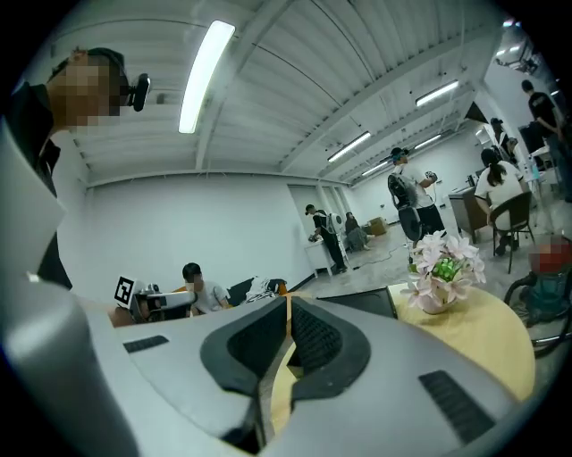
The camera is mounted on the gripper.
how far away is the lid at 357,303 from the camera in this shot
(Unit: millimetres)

Its depth is about 346 millimetres.

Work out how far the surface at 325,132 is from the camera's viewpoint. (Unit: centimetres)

Estimated at 217.7 centimetres.

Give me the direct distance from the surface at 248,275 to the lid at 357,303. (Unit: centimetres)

My estimate is 211.9 centimetres.

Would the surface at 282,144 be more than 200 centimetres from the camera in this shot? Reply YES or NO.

YES.

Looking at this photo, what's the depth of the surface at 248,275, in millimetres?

Its depth is about 2189 millimetres.

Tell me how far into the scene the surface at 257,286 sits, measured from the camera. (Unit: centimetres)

Roughly 198.2 centimetres from the viewpoint.

